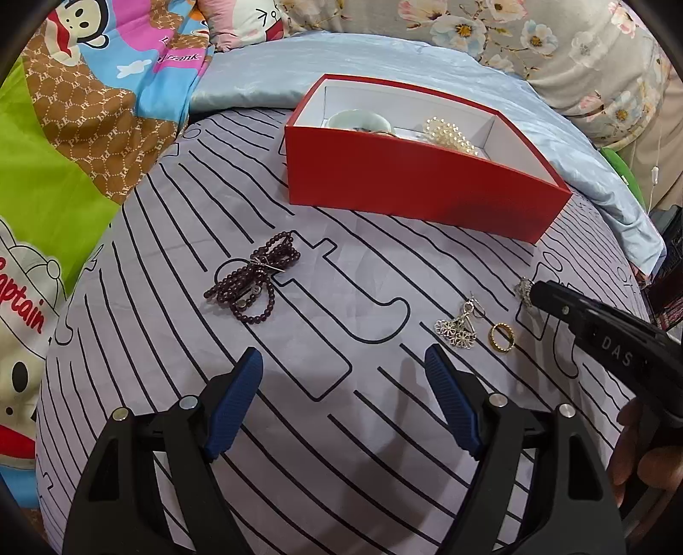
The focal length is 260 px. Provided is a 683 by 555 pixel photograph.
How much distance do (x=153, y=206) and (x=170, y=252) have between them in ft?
0.220

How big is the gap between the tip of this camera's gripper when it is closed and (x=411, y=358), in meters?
0.041

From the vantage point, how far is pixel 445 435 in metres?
0.114

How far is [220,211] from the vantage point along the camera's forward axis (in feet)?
0.601

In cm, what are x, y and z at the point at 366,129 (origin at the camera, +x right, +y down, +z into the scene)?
(2.8, -16.4, 25.7)

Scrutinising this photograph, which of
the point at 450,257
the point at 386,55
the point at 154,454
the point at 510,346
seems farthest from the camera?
the point at 386,55

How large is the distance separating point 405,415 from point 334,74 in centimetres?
34.0

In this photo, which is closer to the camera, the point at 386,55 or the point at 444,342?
the point at 444,342

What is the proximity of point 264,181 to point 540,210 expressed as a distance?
23.4cm

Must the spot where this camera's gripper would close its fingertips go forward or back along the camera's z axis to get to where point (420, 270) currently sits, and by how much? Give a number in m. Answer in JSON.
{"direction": "forward", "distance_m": 0.039}

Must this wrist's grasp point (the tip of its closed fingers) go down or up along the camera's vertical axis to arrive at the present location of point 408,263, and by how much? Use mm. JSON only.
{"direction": "up", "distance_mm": 44}

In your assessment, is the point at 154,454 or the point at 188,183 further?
the point at 188,183

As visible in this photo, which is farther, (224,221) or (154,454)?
(224,221)

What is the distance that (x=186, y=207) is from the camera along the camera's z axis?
0.183 meters

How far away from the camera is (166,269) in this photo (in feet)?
0.494

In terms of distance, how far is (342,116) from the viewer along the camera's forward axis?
24.0 centimetres

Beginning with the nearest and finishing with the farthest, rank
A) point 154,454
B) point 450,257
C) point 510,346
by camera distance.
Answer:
1. point 154,454
2. point 510,346
3. point 450,257

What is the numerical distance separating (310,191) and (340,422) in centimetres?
15.2

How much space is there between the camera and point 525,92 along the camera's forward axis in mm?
644

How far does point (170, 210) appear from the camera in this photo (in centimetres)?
18.0

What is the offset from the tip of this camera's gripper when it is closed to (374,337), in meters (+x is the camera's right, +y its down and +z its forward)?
(0.019, -0.002, 0.012)

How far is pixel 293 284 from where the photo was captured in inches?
6.18

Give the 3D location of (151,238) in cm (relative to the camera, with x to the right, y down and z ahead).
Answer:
(-14.6, -3.0, 16.2)

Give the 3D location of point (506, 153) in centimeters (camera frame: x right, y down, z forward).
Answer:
(19.6, -14.8, 24.3)

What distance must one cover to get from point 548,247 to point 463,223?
0.107 m

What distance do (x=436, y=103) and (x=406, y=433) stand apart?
33.9cm

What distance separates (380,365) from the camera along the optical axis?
134 mm
